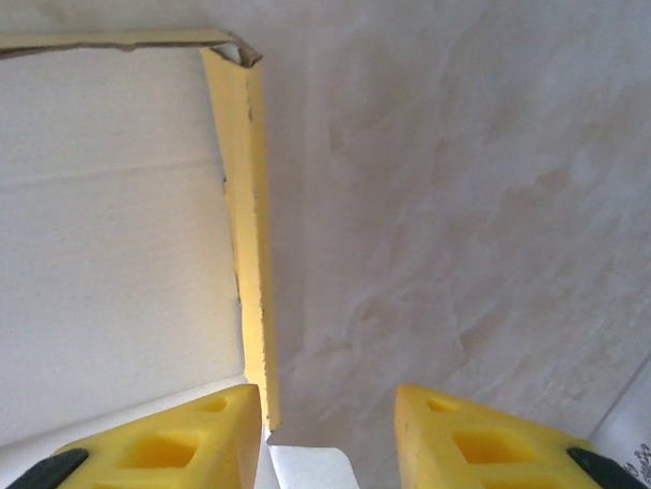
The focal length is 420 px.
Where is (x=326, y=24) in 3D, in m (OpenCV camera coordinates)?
(0.000, -0.061, 0.117)

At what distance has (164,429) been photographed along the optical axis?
0.070 meters

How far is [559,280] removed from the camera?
0.816 feet

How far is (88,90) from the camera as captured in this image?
10.3cm

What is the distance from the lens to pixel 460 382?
266 millimetres

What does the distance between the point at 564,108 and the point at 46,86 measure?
0.182 meters

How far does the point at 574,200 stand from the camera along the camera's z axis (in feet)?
0.690

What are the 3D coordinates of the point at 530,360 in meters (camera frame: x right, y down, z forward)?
(0.143, 0.081, 0.291)

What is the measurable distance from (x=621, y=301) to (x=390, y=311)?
0.211 metres

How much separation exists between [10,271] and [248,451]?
0.293 ft

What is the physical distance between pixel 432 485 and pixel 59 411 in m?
0.143

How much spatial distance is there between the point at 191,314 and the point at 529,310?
0.656 ft

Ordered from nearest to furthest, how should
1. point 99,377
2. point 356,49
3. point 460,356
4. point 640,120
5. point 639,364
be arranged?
1. point 356,49
2. point 99,377
3. point 640,120
4. point 460,356
5. point 639,364

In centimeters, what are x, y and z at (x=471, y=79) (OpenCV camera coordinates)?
(5.1, -5.8, 14.7)

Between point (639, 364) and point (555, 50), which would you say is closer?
point (555, 50)

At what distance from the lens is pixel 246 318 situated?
0.153 m

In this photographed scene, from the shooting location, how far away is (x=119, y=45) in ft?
0.328

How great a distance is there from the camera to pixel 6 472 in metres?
0.156

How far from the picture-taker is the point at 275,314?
0.169 metres

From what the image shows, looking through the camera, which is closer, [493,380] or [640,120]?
[640,120]

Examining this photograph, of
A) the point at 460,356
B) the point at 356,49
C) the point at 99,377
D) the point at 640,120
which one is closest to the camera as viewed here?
the point at 356,49

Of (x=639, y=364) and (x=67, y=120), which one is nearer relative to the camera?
(x=67, y=120)

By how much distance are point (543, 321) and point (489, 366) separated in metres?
0.045
